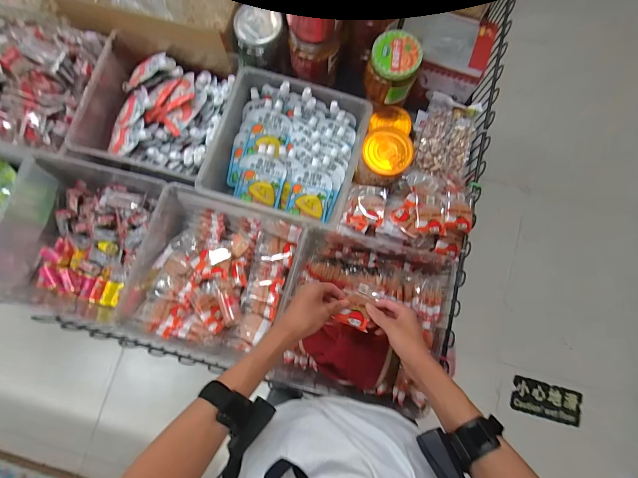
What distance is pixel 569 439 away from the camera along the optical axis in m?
1.247

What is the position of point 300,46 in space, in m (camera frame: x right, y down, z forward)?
(-0.038, -0.400, 0.659)

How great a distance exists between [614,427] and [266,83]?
1.728m

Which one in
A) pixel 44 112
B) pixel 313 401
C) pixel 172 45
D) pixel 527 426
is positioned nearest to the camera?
pixel 313 401

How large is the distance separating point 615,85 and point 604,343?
4.377 ft

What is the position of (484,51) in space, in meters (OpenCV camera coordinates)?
(0.365, -0.413, 0.697)

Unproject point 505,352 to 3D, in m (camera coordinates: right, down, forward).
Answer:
(0.813, 0.495, 1.378)

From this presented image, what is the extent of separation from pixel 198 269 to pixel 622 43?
2.238 meters

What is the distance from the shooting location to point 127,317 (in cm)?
61.9

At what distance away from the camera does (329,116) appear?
2.416 ft

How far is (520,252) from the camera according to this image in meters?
1.422

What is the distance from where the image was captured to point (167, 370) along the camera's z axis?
1.482 meters

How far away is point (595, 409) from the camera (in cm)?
126.1

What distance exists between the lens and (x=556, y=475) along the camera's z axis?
1.207m

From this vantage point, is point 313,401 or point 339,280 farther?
point 339,280

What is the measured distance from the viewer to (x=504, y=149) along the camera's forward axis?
226.9 centimetres

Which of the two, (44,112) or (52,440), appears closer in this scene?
(44,112)

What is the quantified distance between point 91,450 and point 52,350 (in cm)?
47.8

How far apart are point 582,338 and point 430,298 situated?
47.21 inches

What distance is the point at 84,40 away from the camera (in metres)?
0.683

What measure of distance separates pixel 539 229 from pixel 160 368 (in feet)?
6.033

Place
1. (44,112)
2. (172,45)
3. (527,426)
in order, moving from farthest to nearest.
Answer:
1. (527,426)
2. (172,45)
3. (44,112)

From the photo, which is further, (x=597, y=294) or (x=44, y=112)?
(x=597, y=294)
